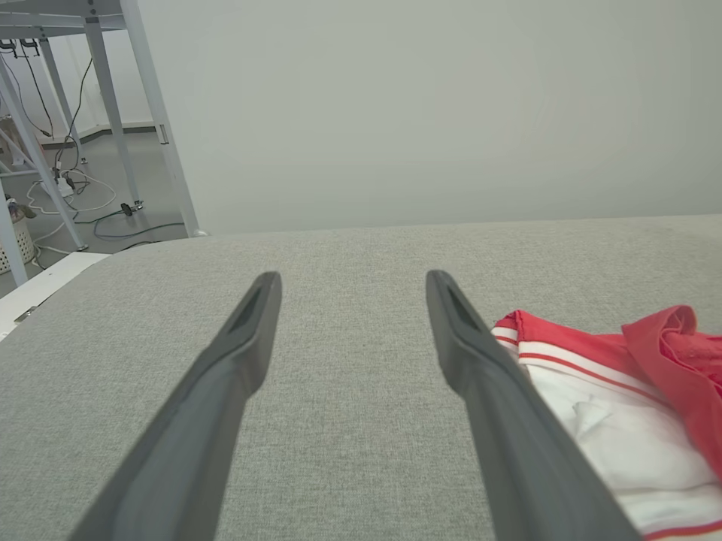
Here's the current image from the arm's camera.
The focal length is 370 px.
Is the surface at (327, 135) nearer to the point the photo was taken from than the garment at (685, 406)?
no
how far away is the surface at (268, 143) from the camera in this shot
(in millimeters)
Close to 633 mm.
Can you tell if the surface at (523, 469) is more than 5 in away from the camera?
no
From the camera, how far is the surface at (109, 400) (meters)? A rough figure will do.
The camera is 0.25 m from the surface at (109, 400).
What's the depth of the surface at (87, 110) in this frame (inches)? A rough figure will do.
It's about 98 in away.
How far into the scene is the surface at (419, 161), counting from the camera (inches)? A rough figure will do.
Depth: 25 in.
